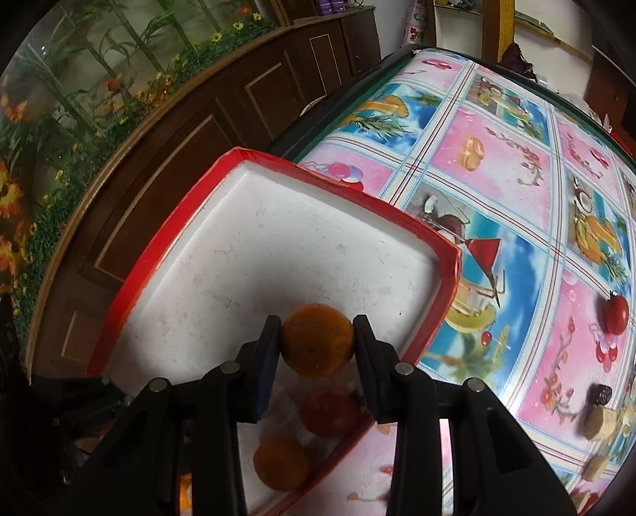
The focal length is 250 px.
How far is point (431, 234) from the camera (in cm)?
13.4
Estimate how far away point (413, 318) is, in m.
0.141
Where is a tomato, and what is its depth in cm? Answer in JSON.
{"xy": [330, 412], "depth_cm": 10.8}
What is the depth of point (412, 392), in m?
0.064
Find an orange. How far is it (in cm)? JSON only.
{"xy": [317, 337], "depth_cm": 10.3}
